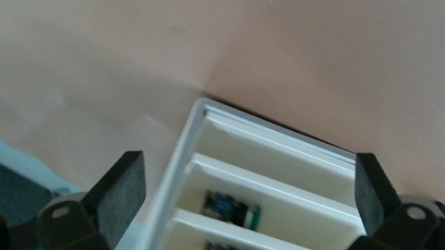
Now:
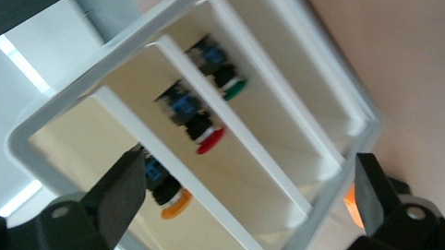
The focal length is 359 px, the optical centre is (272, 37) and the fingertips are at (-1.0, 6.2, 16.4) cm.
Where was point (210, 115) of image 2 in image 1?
out of view
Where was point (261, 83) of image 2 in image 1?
[271, 199]
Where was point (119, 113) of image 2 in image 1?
out of view
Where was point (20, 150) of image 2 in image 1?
out of view
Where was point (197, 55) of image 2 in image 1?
[210, 213]
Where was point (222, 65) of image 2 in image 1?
[233, 208]
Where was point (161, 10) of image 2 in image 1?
[163, 192]
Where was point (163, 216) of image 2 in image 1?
out of view
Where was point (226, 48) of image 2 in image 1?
[227, 192]
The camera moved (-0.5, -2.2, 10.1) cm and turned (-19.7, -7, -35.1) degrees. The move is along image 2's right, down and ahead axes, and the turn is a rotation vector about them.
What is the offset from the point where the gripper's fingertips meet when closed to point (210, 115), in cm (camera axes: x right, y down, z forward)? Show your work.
Match in image 1: out of view, so can't triangulate
Depth by eye ~ 38.7 cm
Right of the camera = (x - centre x) * depth / focal length = (210 - 272) * 38.7 / 359 = -6.7 cm
Down from the camera = (y - centre y) * depth / focal length = (115 - 37) * 38.7 / 359 = 8.4 cm
Offset = (right, down, depth) - fingertips = (-6.7, 8.4, 38.7) - (-1.0, 6.2, 16.4) = (-5.7, 2.2, 22.3) cm
Between the fingers? no
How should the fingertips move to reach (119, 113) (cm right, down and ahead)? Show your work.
Match in image 1: out of view, so can't triangulate
Depth by eye ~ 28.5 cm
Right of the camera = (x - centre x) * depth / focal length = (119 - 272) * 28.5 / 359 = -12.1 cm
Down from the camera = (y - centre y) * depth / focal length = (113 - 37) * 28.5 / 359 = 6.0 cm
Offset = (right, down, depth) - fingertips = (-12.1, 6.0, 28.5) - (-1.0, 6.2, 16.4) = (-11.1, -0.2, 12.1) cm
Between the fingers? no
